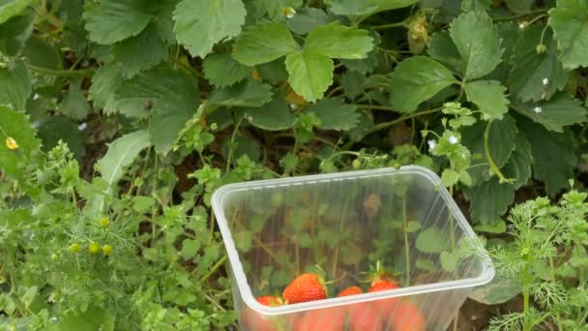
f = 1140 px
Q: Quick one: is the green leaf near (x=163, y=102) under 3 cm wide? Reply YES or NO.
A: NO
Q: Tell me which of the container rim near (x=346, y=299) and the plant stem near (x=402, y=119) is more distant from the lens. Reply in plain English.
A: Between the container rim near (x=346, y=299) and the plant stem near (x=402, y=119), the greater distance from the camera belongs to the plant stem.
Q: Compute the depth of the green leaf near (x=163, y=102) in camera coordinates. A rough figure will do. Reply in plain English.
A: By my estimate, the green leaf near (x=163, y=102) is 85 cm from the camera.
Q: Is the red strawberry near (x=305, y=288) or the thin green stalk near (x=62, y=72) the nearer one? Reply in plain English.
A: Of the red strawberry near (x=305, y=288) and the thin green stalk near (x=62, y=72), the one in front from the camera's view is the red strawberry.
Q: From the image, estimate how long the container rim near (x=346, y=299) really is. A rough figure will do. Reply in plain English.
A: Judging from the image, the container rim near (x=346, y=299) is about 18 cm long.
